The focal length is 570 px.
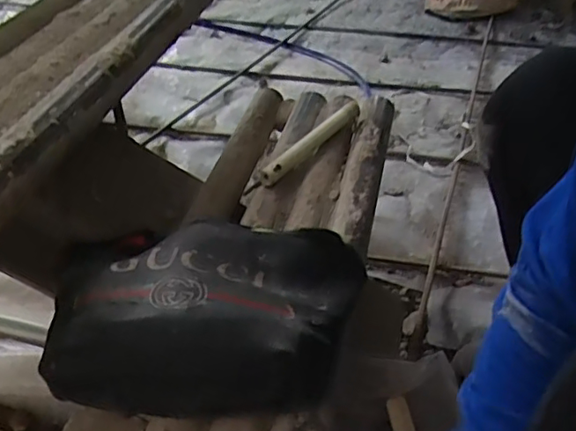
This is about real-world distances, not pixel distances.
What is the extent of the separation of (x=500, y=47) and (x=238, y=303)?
1144 mm

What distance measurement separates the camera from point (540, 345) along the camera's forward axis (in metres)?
0.390

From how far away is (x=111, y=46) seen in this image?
1.905 ft

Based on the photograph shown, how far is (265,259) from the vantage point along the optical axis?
0.488 meters

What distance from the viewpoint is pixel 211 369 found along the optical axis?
1.346ft

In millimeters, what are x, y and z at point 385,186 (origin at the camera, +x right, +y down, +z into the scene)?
(176, -53, 1032)

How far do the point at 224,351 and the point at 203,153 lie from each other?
78.0 centimetres

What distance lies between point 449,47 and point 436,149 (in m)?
0.400

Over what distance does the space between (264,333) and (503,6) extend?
55.17 inches

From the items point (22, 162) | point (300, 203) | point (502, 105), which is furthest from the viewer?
point (300, 203)

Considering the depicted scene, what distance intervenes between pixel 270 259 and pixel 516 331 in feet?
0.658

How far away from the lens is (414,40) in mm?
1387

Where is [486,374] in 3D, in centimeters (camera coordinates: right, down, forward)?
(15.1, 12.0, 43.2)

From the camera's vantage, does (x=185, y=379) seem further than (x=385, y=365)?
No

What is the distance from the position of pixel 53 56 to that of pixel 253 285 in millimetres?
310

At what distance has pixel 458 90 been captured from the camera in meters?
1.253

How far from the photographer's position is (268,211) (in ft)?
2.050

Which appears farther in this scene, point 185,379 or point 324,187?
point 324,187

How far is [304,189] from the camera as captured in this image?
2.157 feet

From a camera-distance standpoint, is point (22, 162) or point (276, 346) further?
point (22, 162)

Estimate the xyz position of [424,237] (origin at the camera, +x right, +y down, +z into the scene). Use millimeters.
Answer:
(224, 37, 933)

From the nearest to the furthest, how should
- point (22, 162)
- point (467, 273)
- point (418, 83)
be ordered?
point (22, 162), point (467, 273), point (418, 83)

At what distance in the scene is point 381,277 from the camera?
2.902 ft
